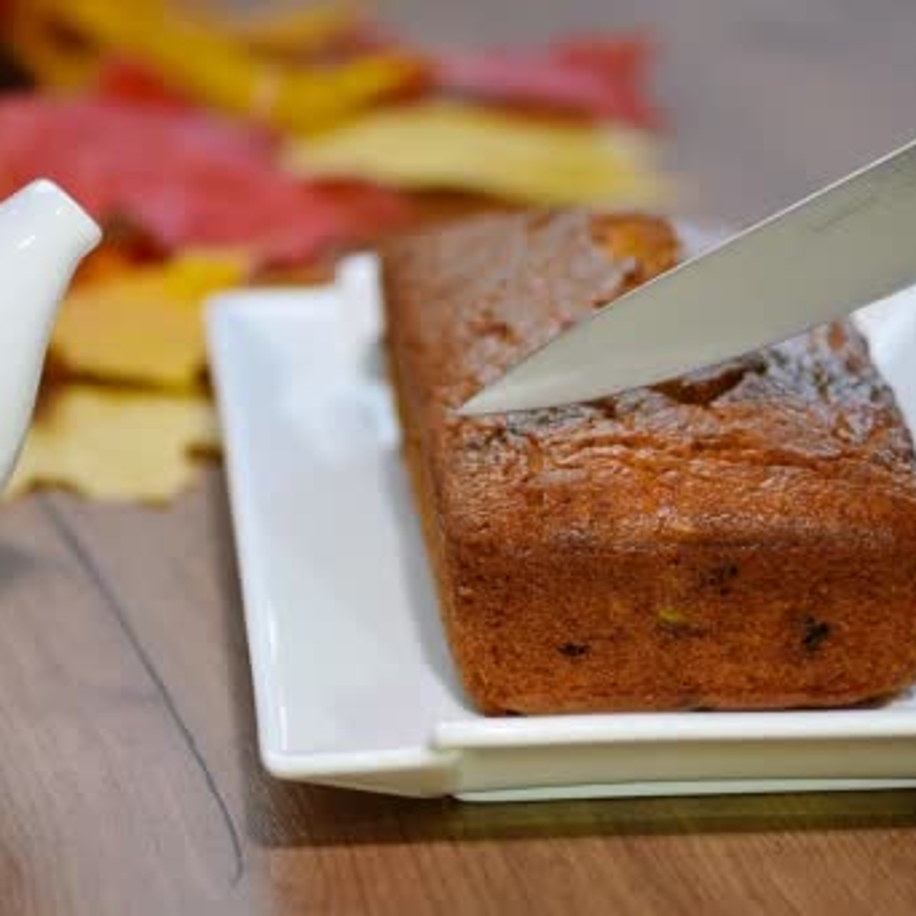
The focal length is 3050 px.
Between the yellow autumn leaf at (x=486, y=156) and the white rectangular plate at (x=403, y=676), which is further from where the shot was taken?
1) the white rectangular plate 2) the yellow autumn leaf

2

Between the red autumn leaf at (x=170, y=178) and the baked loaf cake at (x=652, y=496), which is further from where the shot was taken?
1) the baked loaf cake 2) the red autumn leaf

2

